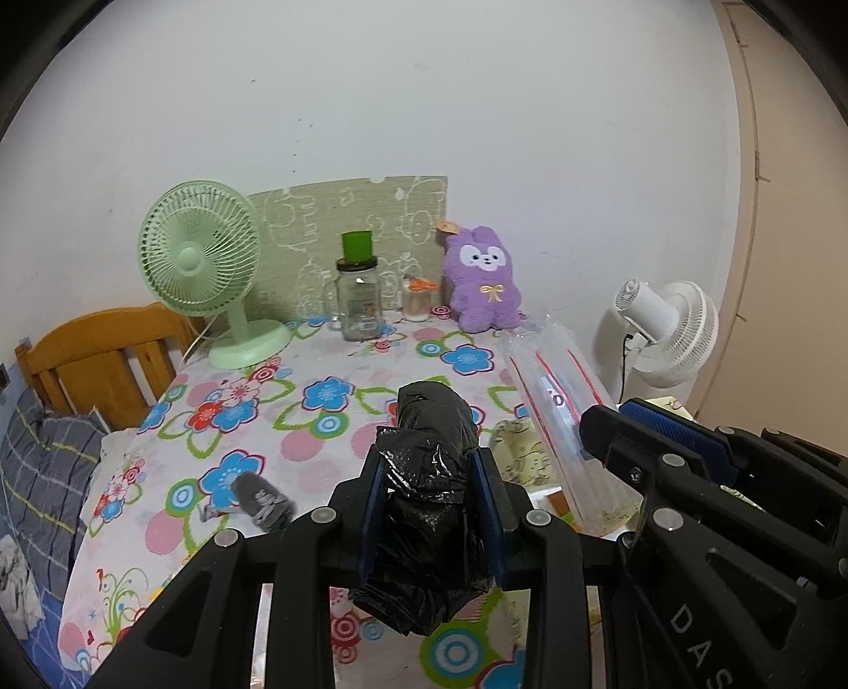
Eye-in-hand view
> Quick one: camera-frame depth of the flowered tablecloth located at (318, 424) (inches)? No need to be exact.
It's 15 inches away.
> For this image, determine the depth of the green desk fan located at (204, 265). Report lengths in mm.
The camera is 364 millimetres from the green desk fan located at (204, 265).
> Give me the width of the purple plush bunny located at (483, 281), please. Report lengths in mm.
About 118 millimetres, judging by the image.
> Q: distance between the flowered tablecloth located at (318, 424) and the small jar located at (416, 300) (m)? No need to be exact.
Around 0.32 metres, point to point.
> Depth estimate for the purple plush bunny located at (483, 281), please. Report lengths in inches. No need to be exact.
I'd estimate 22 inches.
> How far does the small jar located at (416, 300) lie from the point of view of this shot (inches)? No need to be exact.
Somewhere near 24 inches.
